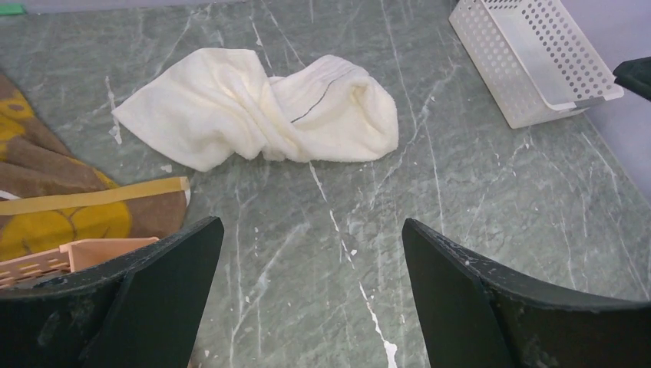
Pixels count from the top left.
(1) Test: the white towel @ (x=213, y=110) width greater than 32 cm? Format: JSON
Solution: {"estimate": false}
(2) The white towel @ (x=213, y=110) length in centimeters? Format: JSON
Solution: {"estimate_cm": 37.2}
(3) The basket @ (x=548, y=77) from the white towel @ (x=213, y=110), distance in centimeters? Format: JSON
Solution: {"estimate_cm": 66.7}
(4) Can you see whether the basket @ (x=548, y=77) or the white towel @ (x=213, y=110) is farther from the camera? Format: JSON
Solution: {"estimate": "basket"}
